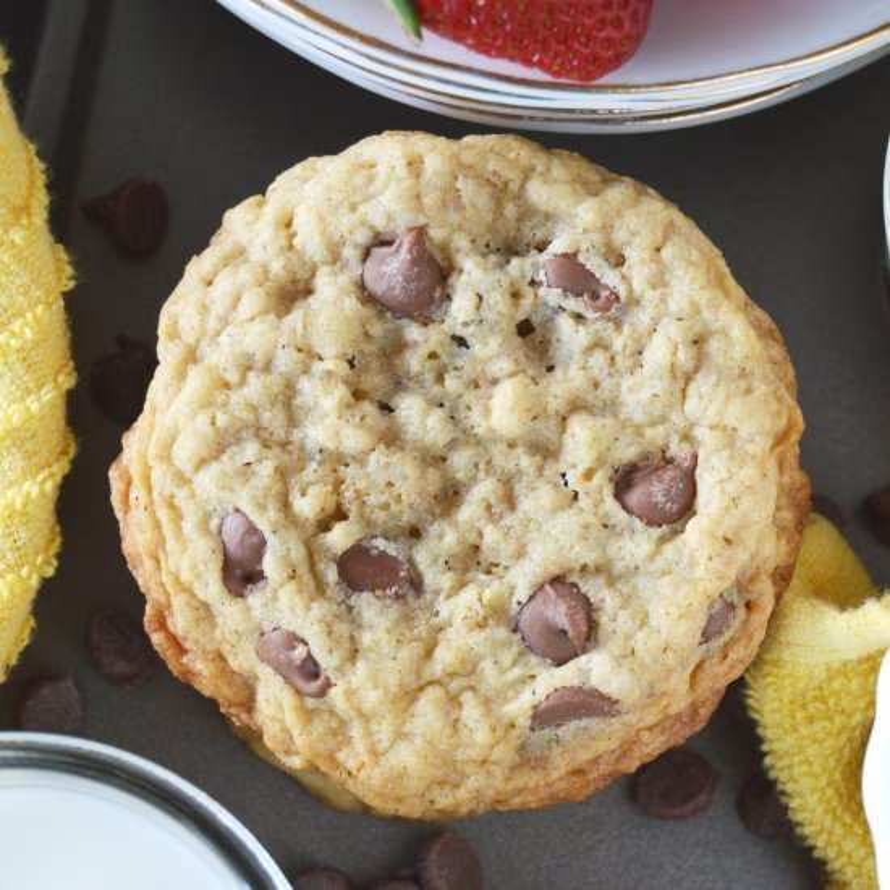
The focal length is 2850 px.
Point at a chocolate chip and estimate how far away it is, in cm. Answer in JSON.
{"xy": [122, 379], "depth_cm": 37.9}
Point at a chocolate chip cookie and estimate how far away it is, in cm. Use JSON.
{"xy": [461, 473], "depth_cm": 35.2}
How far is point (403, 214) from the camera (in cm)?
35.0
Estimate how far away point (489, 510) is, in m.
0.35
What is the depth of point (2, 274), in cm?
35.8
